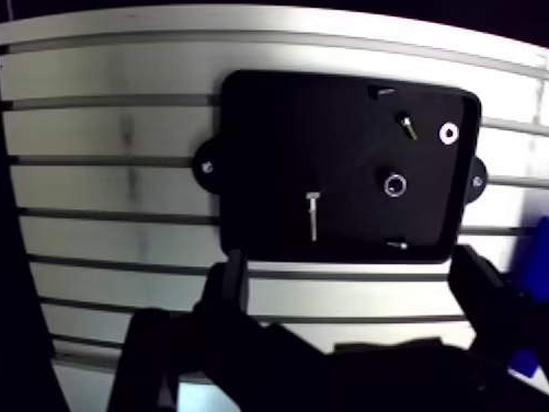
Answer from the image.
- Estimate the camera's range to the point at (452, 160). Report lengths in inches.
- 12.7 in
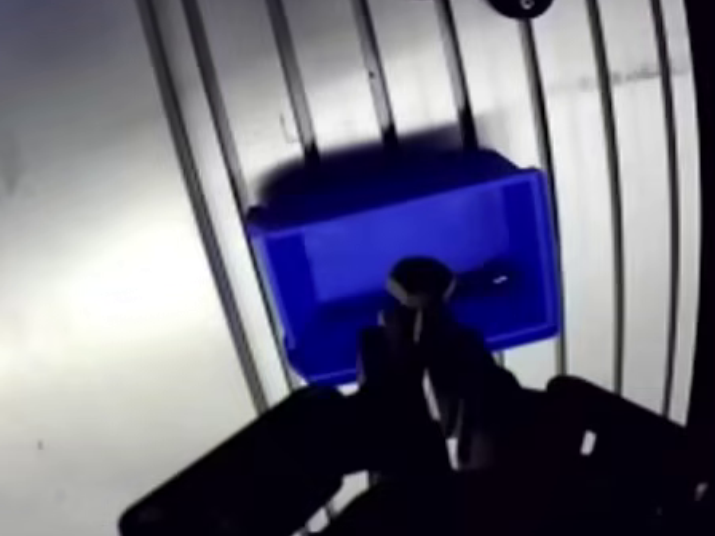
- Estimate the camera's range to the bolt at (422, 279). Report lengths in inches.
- 6.6 in
